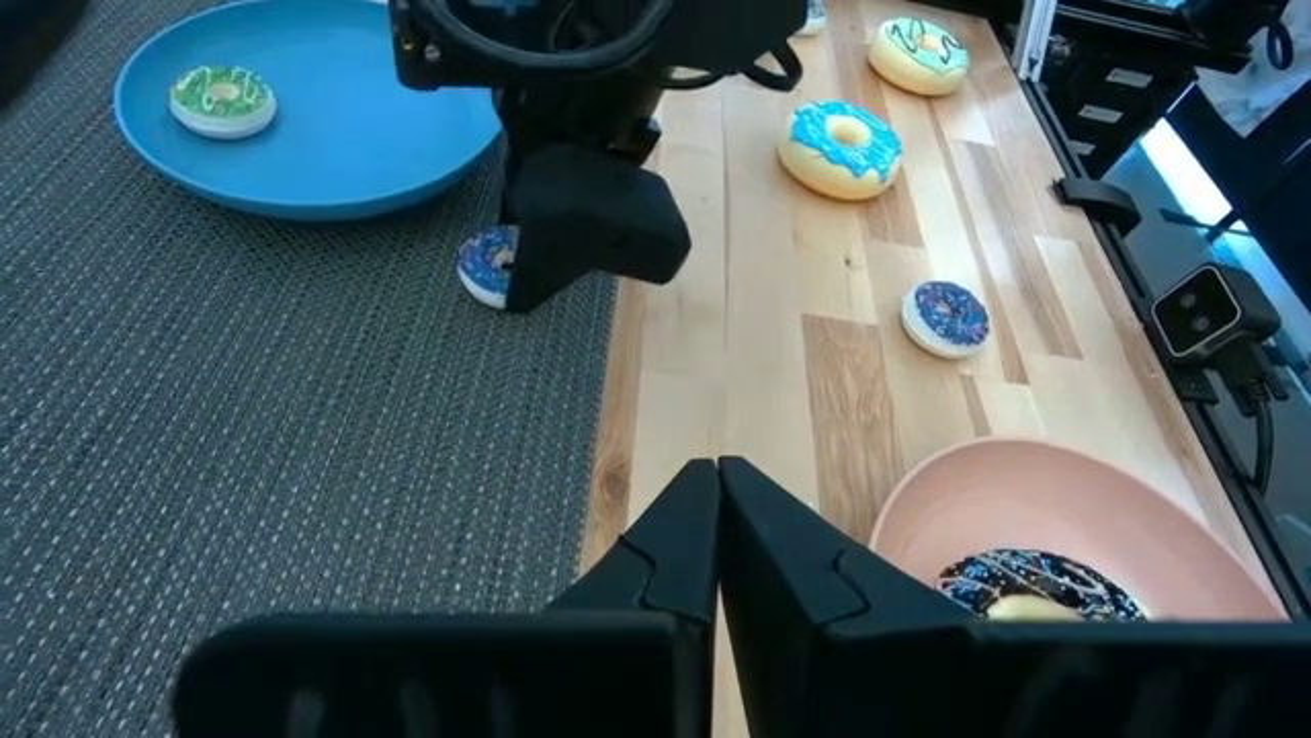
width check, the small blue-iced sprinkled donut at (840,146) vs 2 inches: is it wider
Yes
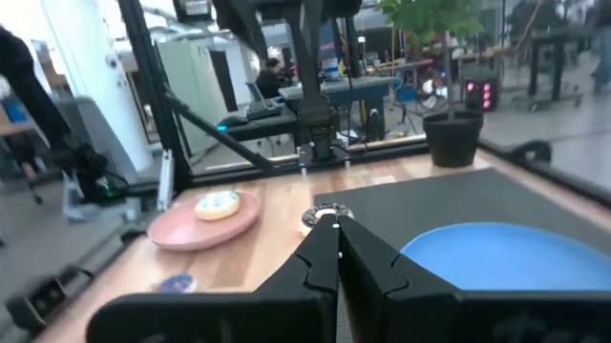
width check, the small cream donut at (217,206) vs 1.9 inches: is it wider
Yes
